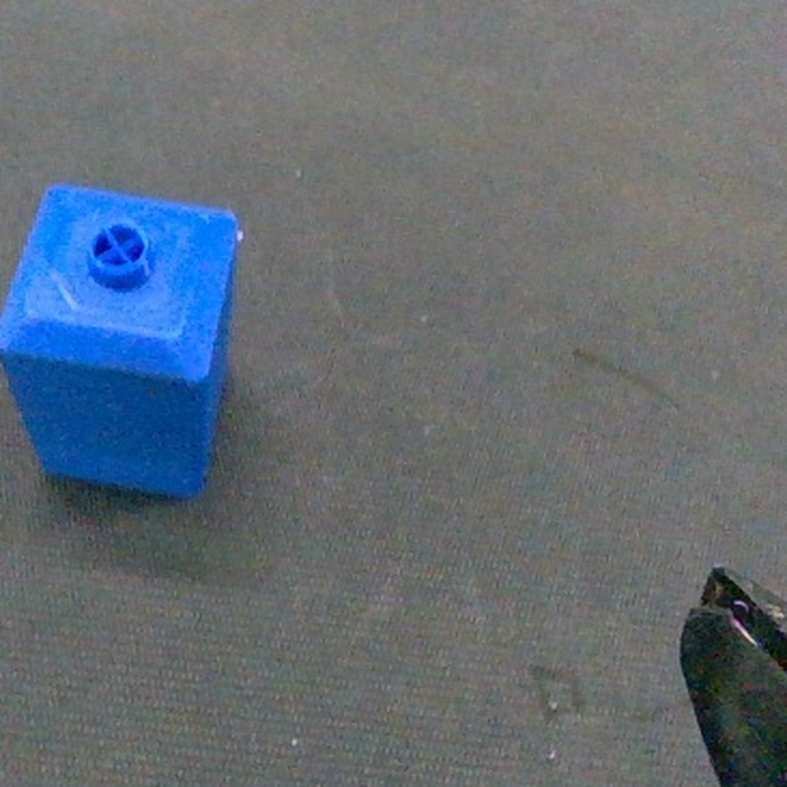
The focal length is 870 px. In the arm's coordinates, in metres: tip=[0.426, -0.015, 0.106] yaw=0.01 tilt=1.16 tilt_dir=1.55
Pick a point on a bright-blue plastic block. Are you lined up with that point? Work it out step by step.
Bright-blue plastic block: pixel (110, 334)
Going straight down, the gripper lands at: (278, 771)
Error right in the picture ≈ -0.037 m
Error up in the picture ≈ 0.068 m
Picture right, in the arm's axes = (cos(yaw), sin(yaw)) = (cos(0.01), sin(0.01)) = (1.000, 0.010)
Picture up, in the arm's axes = (-sin(yaw), cos(yaw)) = (-0.010, 1.000)
Move = error right · picture right + error up · picture up = -0.037 · (1.000, 0.010) + 0.068 · (-0.010, 1.000) = (-0.038, 0.068) m
New position = tip + move = (0.426, -0.015) + (-0.038, 0.068) = (0.388, 0.053) m
Length of the move = √((-0.038)² + 0.068²) = 0.078 m
Lined up (within 0.02 m)? 0.078 ≥ 0.02, so no
